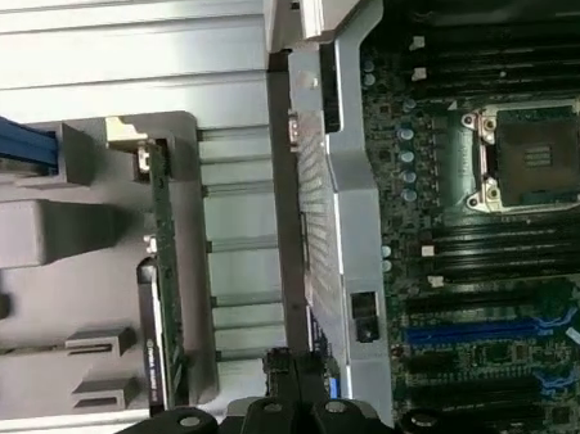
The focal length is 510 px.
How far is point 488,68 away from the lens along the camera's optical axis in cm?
34.8

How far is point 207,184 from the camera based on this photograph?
0.358 metres

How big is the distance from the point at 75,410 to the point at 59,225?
0.162m

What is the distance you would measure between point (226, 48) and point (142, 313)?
193mm

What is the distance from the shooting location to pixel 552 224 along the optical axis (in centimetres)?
35.3

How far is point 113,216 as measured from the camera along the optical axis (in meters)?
0.347

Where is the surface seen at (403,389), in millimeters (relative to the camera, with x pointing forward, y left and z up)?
(351, -78, -119)

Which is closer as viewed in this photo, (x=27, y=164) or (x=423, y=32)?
(x=27, y=164)

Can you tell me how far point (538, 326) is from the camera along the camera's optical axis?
0.349 metres

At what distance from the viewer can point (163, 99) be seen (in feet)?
1.161

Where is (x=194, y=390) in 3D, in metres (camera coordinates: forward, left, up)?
(0.333, 0.063, -0.116)

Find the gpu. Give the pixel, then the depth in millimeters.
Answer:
(160, 279), 275 millimeters

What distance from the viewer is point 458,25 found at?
345 millimetres

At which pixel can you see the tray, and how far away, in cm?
[48, 293], 34.5 cm

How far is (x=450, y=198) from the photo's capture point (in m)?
0.346

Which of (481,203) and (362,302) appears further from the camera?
(481,203)

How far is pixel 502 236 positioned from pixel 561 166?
0.207ft

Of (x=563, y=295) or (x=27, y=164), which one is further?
(x=563, y=295)

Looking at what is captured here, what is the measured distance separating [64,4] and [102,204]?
0.148m
